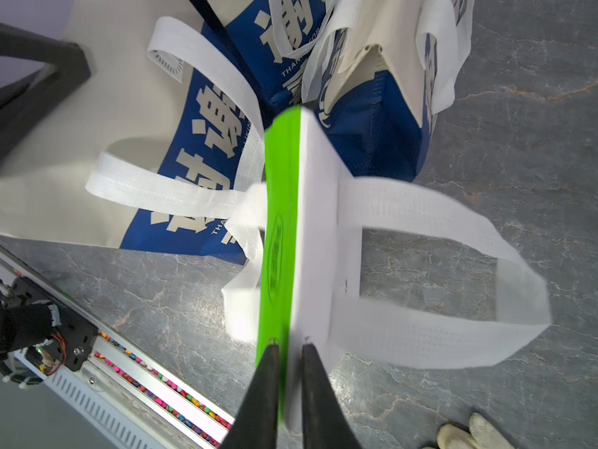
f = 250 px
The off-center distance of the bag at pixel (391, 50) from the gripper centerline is 52mm right.
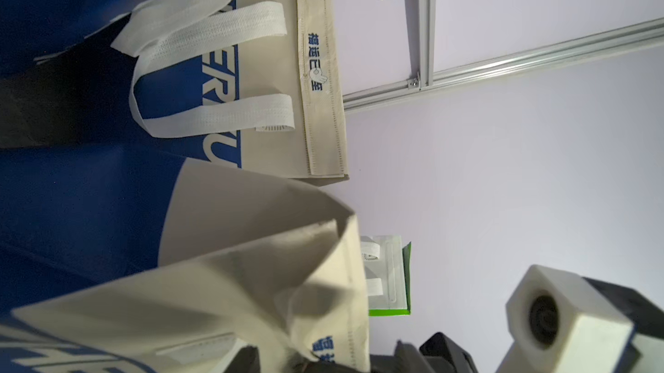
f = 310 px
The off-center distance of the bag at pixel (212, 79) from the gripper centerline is 92mm left.
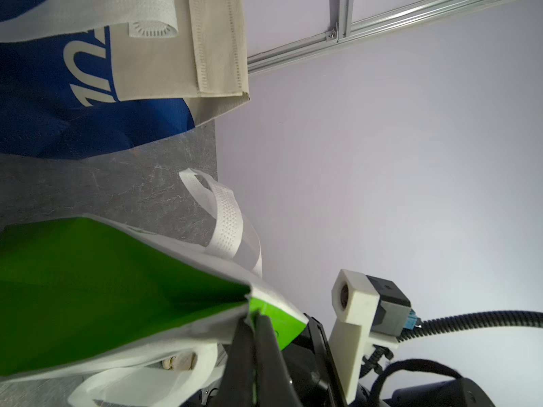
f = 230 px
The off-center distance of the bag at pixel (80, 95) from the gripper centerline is 112mm left.
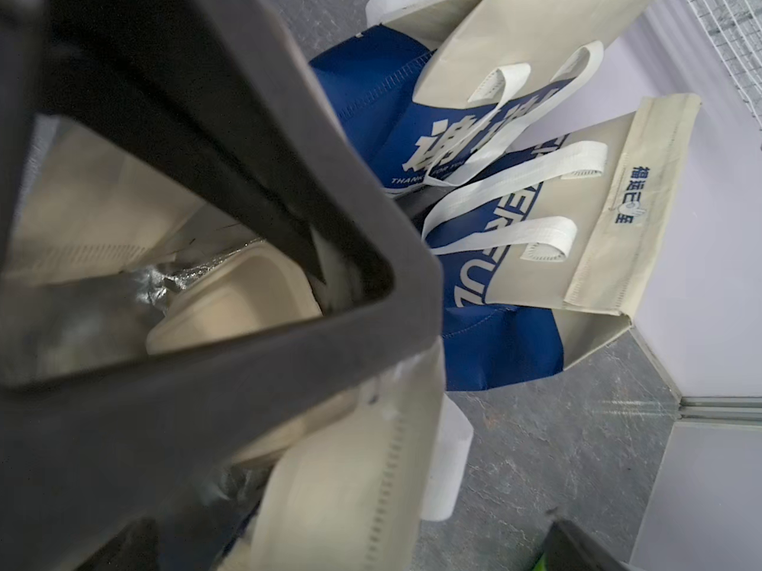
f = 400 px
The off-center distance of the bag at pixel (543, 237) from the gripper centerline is 126mm right.
